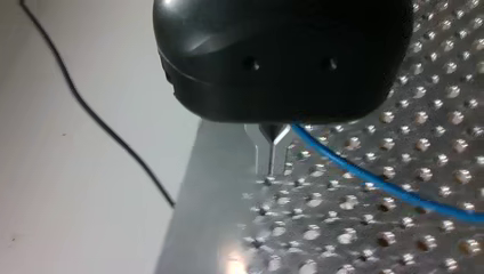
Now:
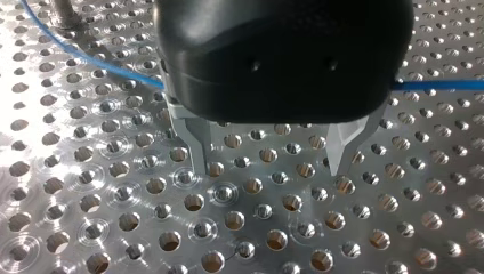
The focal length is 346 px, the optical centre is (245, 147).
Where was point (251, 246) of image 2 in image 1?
out of view
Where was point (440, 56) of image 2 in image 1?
out of view
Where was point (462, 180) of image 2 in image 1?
out of view
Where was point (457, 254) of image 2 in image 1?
out of view
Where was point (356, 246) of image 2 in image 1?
out of view
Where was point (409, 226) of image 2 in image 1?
out of view
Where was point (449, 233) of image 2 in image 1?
out of view
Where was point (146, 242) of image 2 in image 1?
out of view
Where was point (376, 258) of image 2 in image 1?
out of view
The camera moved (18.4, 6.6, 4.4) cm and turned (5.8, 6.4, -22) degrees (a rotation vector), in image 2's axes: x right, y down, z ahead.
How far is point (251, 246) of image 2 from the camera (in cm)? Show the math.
In image 1: out of view, so can't triangulate
Depth ≈ 14.5 cm
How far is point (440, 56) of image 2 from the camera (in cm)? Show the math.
In image 1: out of view, so can't triangulate
Depth ≈ 23.5 cm
